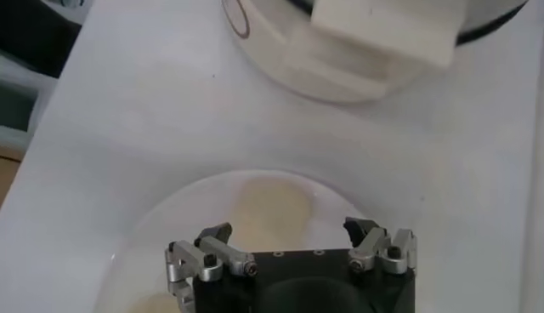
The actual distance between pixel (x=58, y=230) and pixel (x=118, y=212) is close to 2.3 inches.
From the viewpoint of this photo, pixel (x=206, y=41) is 13.3 inches away.
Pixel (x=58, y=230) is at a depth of 10.9 inches.
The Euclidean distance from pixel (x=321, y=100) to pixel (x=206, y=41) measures 6.3 inches.
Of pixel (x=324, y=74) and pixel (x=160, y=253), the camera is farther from pixel (x=160, y=253).
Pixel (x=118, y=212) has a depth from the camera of 11.4 inches.
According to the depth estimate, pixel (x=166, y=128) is 12.3 inches from the camera.
